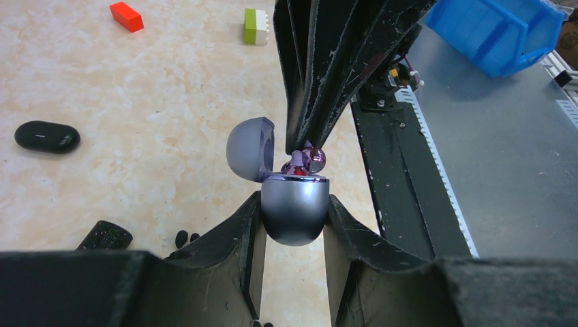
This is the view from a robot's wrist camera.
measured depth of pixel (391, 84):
545 millimetres
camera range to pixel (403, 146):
469 millimetres
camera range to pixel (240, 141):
112 millimetres
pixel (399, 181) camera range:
434 millimetres
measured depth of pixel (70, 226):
320 millimetres
